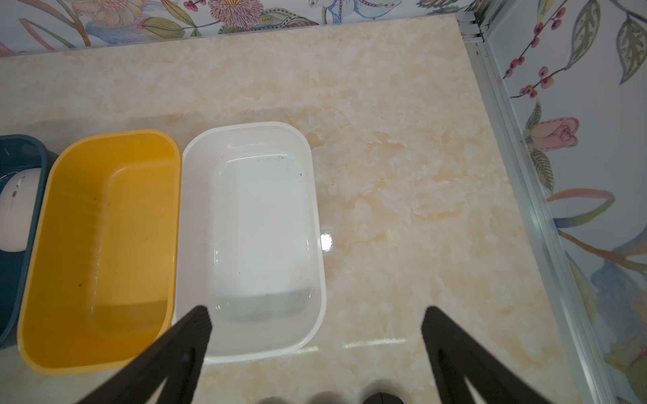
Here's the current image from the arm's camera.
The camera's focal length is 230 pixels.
**Question:** The white box near (x=312, y=210) is how far from the camera? No need to be exact.
**Answer:** Roughly 27 cm from the viewpoint.

**Question:** Please check if the fingers are aligned to the white box near (x=312, y=210) within 2 cm. Write 1 for yes and 0 for no.
**Answer:** 0

